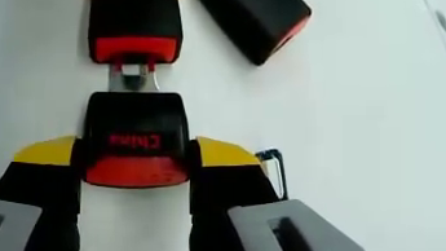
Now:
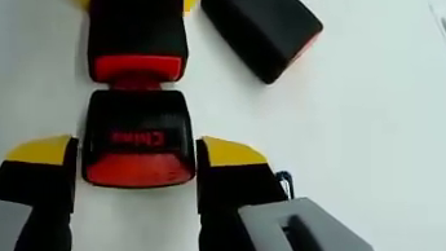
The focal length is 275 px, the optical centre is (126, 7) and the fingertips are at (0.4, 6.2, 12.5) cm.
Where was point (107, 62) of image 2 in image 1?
[107, 44]
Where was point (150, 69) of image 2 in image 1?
[147, 50]
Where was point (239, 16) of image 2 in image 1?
out of view
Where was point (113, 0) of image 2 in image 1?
out of view
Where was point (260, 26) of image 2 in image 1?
[249, 9]
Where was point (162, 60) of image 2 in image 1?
[158, 41]
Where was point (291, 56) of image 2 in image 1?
[280, 38]
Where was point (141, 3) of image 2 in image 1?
out of view
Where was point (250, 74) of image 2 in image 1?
[240, 55]
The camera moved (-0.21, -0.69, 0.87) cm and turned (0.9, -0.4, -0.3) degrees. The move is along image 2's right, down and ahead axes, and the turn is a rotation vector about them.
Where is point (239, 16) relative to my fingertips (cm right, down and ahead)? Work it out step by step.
In image 1: out of view, so can't triangulate
Depth ≈ 15.5 cm
Right of the camera ≈ 6.8 cm
Down from the camera ≈ 0.5 cm
Offset = (right, down, depth) - fingertips = (6.8, 0.5, 15.5) - (0.4, 6.2, 12.5) = (6.4, -5.7, 3.0) cm
Between the fingers? no
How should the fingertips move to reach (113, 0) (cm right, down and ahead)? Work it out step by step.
In image 1: out of view, so can't triangulate
Depth ≈ 15.2 cm
Right of the camera = (x - centre x) · depth / focal length = (113 - 126) · 15.2 / 275 = -0.7 cm
Down from the camera = (y - centre y) · depth / focal length = (0 - 7) · 15.2 / 275 = -0.4 cm
Offset = (right, down, depth) - fingertips = (-0.7, -0.4, 15.2) - (0.4, 6.2, 12.5) = (-1.1, -6.6, 2.7) cm
Between the fingers? no
